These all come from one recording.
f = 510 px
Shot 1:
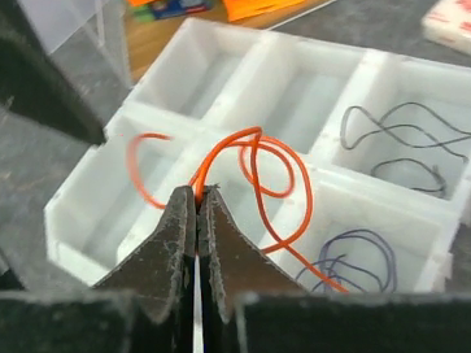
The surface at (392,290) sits 0.446 m from the camera.
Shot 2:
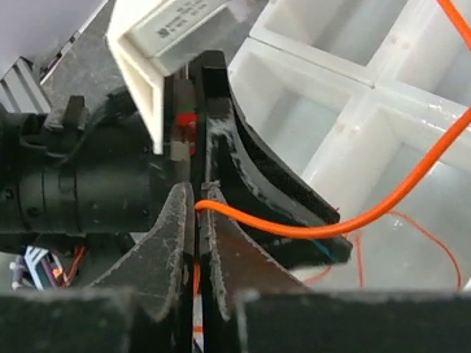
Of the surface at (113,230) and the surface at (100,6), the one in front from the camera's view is the surface at (113,230).
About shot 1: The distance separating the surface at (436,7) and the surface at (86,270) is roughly 0.468 m.
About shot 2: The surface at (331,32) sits 0.462 m from the camera.
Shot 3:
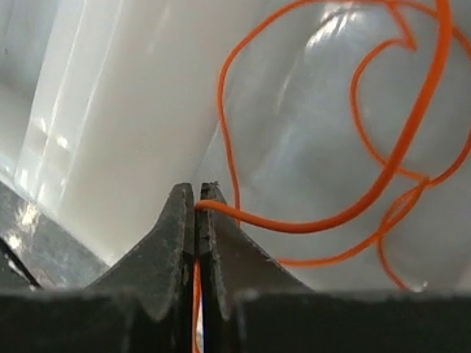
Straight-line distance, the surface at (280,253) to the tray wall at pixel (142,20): 0.104 m.
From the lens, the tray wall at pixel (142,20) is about 0.121 m away.
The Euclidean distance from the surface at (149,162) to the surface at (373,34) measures 0.083 m.
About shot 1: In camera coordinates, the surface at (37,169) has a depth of 0.666 m.
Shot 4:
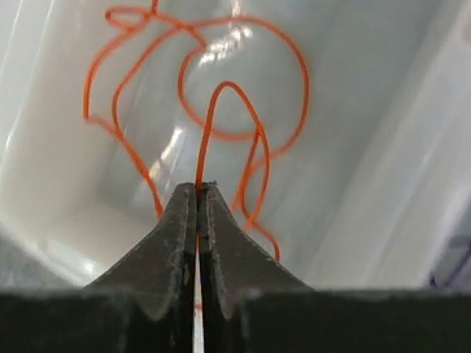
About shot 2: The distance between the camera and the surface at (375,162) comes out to 0.385 m.
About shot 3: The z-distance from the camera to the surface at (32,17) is 0.225 m.
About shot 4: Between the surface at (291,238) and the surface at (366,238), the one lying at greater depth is the surface at (291,238).
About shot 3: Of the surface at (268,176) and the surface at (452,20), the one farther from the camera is the surface at (268,176).
